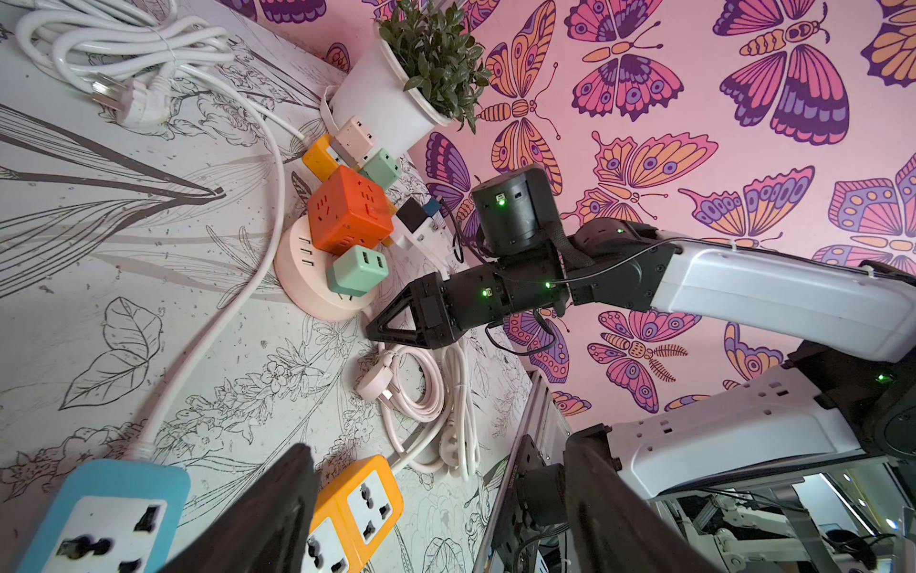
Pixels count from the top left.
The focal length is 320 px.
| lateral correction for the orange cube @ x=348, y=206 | left |
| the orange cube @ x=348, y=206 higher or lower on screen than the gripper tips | higher |
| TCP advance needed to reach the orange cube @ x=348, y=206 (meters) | 0.23 |
